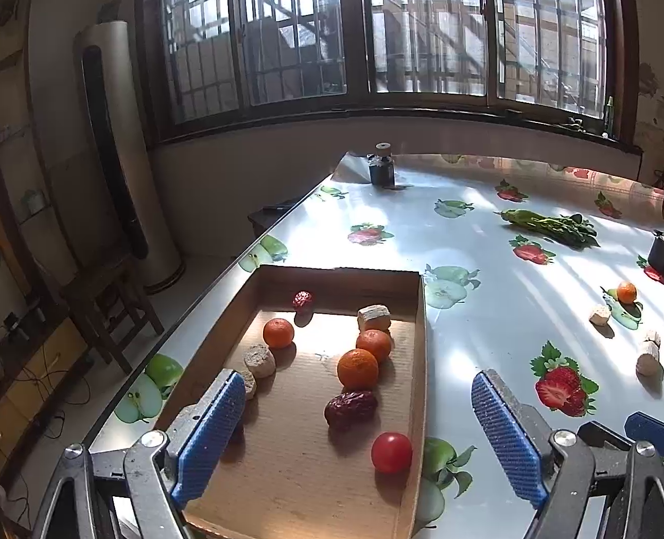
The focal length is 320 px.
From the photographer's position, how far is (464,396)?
24.5 centimetres

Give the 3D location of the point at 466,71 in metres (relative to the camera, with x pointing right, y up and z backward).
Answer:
(0.581, 0.908, -1.129)

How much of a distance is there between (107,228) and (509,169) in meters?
1.971

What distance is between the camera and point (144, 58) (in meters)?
1.383

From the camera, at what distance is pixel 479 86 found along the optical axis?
1146mm

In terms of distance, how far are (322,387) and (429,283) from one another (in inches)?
7.71

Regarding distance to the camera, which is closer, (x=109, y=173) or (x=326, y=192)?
(x=326, y=192)

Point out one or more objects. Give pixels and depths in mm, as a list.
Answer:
- cardboard tray [420,349]: 270 mm
- small red date [302,300]: 353 mm
- brown date [351,406]: 227 mm
- cherry tomato [391,452]: 188 mm
- wooden chair [108,298]: 1539 mm

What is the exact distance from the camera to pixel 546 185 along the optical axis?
59.6cm

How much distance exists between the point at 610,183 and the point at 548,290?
0.485 m

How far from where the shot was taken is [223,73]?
154.8 cm

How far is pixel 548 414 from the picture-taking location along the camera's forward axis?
0.208m

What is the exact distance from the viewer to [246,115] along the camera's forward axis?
61.16 inches

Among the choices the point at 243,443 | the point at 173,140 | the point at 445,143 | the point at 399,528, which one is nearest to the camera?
the point at 399,528

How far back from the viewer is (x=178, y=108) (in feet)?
5.689

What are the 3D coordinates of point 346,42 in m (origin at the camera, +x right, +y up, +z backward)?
(0.041, 1.074, -1.218)

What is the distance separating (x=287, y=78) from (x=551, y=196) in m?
1.441

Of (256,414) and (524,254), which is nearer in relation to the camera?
(256,414)
